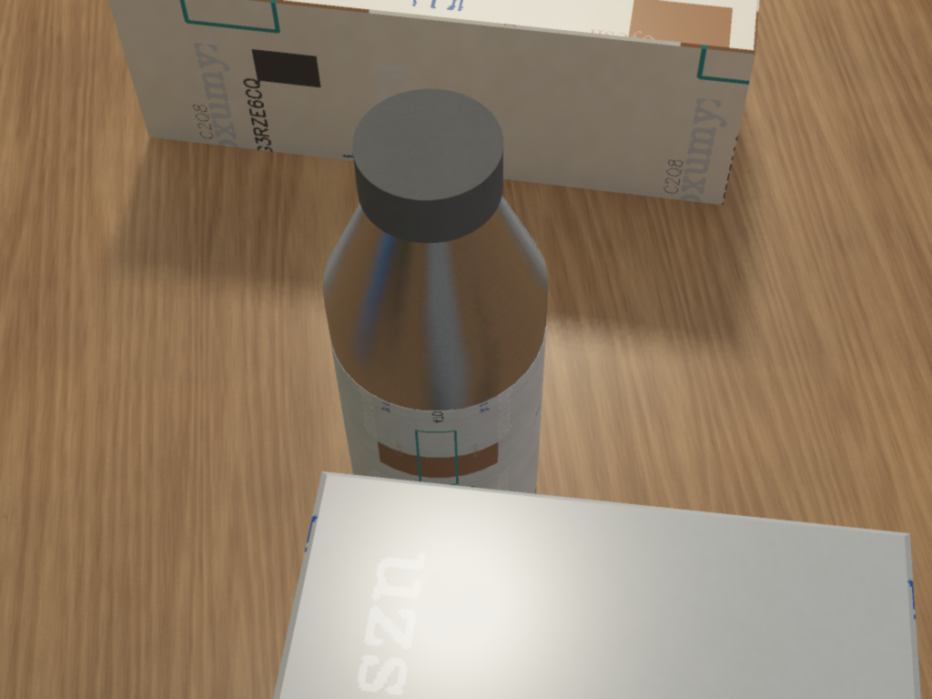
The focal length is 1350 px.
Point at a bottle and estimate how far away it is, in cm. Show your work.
Location: (437, 302)
Edges: (323, 282), (547, 295)
Size in the image = √((547 − 323)² + (295 − 282)²) = 224 px
Actual size ≈ 4.9 cm
Depth = focal length × actual size ÷ size in the image = 1350 × 4.9 ÷ 224 = 29.5 cm
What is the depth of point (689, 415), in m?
0.40
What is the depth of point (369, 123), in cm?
27.0
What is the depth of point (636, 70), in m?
0.41
